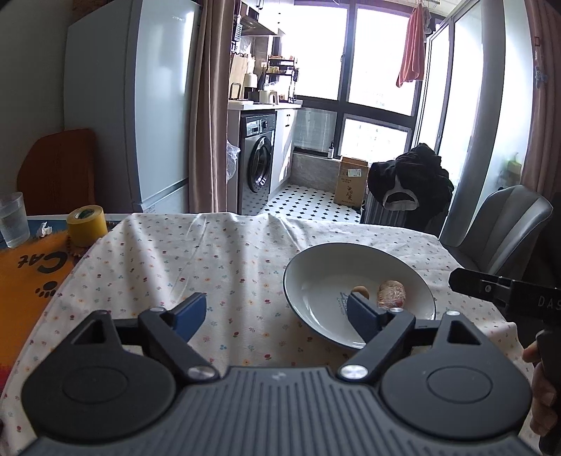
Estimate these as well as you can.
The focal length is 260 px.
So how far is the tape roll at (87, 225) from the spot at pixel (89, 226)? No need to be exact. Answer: Close to 5 millimetres.
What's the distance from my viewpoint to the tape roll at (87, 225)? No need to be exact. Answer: Looks like 375 millimetres.
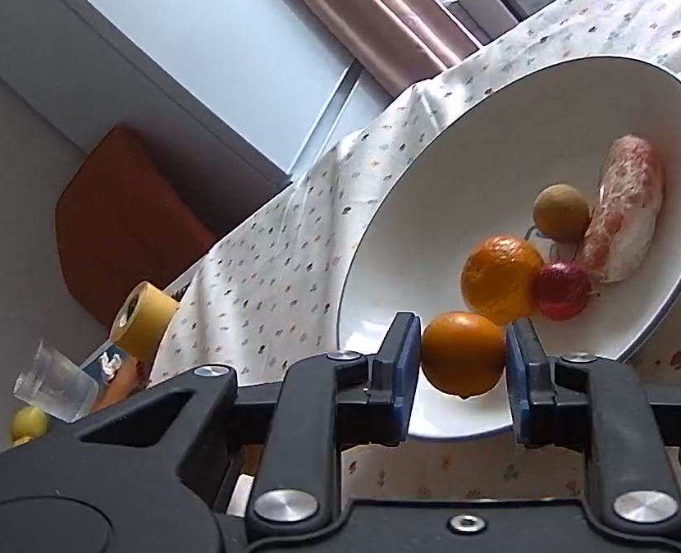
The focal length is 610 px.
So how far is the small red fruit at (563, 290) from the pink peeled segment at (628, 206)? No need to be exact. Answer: Close to 44 millimetres.
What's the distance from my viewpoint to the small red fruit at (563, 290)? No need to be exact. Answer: Looks like 236 millimetres.
